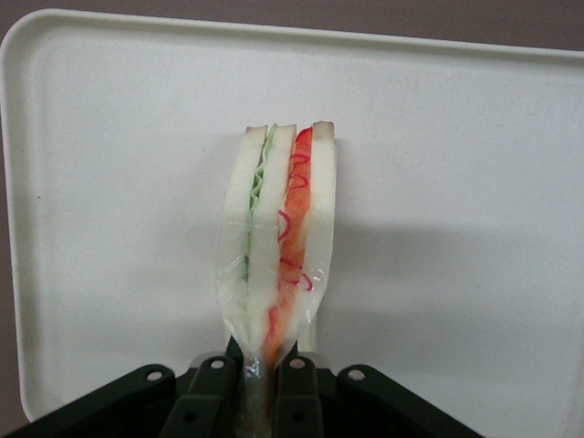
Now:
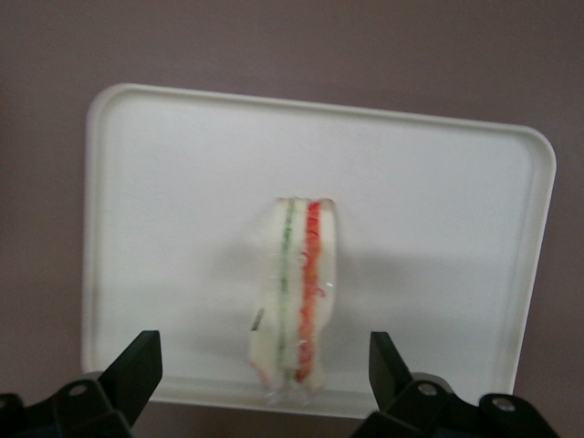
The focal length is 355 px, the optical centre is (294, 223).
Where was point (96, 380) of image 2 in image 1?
on the gripper
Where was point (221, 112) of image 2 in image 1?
[186, 52]
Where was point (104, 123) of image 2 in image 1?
[19, 71]
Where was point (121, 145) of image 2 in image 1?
[47, 103]
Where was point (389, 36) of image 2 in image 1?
out of view
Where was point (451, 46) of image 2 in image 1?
out of view
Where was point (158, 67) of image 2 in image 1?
out of view
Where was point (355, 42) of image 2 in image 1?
out of view
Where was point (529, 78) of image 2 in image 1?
out of view
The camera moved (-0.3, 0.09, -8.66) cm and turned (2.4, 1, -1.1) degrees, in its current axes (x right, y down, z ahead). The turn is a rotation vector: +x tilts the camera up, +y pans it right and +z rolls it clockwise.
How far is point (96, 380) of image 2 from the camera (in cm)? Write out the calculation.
In image 1: it moves with the camera, so can't triangulate
Depth ≈ 11.1 cm
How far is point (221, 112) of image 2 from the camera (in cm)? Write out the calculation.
In image 1: (186, 52)
Lens distortion: small
With the camera's turn undone = (186, 52) rotated by (-2.4, -1, 1.1) degrees = (184, 67)
Shift in y = 67 - 112 = -45 px
Pixels from centre = 67 - 223 = -156 px
Depth = (focal length · move down - pixels from centre · move ahead) / shift = (355 · 0.09 - (-156) · (-8.66)) / (-45) = (31.95 - 1350.96) / (-45) = -1319.01 / (-45) = 29.3 cm
